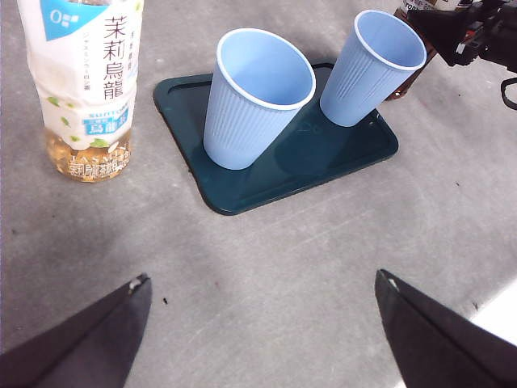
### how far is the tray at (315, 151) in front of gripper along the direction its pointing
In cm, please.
Approx. 29.7cm

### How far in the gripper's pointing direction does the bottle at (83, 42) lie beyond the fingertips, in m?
Approx. 0.100m

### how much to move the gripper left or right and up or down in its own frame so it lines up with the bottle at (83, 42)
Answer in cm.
Left by 9.4cm / up by 7.8cm

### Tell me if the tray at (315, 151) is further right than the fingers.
Yes

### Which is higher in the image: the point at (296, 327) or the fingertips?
The fingertips

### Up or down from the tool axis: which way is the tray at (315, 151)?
Down

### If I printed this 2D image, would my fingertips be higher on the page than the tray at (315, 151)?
No

